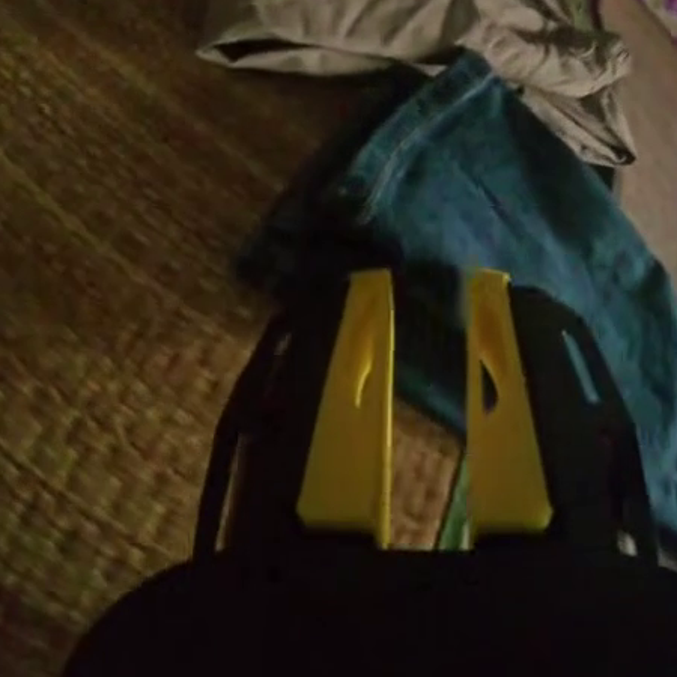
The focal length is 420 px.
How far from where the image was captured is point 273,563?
0.060 metres

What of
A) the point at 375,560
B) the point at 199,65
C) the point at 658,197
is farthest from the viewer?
the point at 658,197

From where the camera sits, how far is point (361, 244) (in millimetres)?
201

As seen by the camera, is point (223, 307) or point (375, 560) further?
point (223, 307)

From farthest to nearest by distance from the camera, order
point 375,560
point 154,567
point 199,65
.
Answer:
point 199,65 > point 154,567 > point 375,560

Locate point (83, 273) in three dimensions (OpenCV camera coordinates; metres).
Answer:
(-0.109, -0.023, 0.167)

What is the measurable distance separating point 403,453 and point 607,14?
1061 millimetres

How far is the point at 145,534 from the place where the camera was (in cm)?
15.3

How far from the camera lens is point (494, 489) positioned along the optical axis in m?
0.067

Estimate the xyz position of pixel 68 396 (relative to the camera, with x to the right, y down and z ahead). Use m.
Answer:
(-0.107, 0.026, 0.154)

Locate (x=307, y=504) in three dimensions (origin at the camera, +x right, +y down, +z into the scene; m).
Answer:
(-0.006, 0.028, 0.072)

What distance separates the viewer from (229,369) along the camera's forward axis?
0.601ft

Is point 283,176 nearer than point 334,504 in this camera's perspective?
No

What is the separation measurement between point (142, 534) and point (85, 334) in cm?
7.9

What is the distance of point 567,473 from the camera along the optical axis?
0.065 metres

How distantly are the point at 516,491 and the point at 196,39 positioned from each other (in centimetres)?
27.1

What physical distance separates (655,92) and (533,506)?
987 mm

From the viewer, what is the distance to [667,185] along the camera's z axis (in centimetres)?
48.7

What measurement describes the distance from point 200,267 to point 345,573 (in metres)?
0.159

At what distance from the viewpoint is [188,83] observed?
0.665 feet

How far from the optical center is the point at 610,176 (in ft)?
1.256

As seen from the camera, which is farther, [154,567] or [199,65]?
[199,65]

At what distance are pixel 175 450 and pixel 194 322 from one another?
5.3cm
